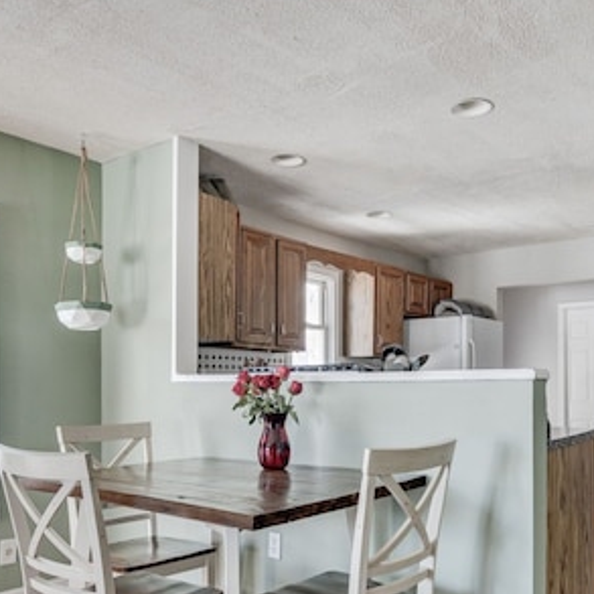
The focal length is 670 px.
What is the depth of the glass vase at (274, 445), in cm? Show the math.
Opposite edges: (274, 413), (274, 470)
Actual span ≈ 23.0 cm
Apparent span = 470 − 413 = 57 px
Depth = focal length × actual span ÷ apparent span = 670 × 23.0 ÷ 57 = 270.4 cm
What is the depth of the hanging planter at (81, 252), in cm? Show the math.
Opposite edges: (64, 252), (103, 252)
Actual span ≈ 20.0 cm
Apparent span = 103 − 64 = 39 px
Depth = focal length × actual span ÷ apparent span = 670 × 20.0 ÷ 39 = 343.6 cm
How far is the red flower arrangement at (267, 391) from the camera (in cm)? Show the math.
Opposite edges: (231, 389), (303, 389)
Actual span ≈ 28.9 cm
Apparent span = 303 − 231 = 72 px
Depth = focal length × actual span ÷ apparent span = 670 × 28.9 ÷ 72 = 268.9 cm
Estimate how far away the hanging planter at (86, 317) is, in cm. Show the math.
Opposite edges: (54, 309), (111, 314)
Actual span ≈ 28.7 cm
Apparent span = √((111 − 54)² + (314 − 309)²) = 57 px
Depth = focal length × actual span ÷ apparent span = 670 × 28.7 ÷ 57 = 337.4 cm
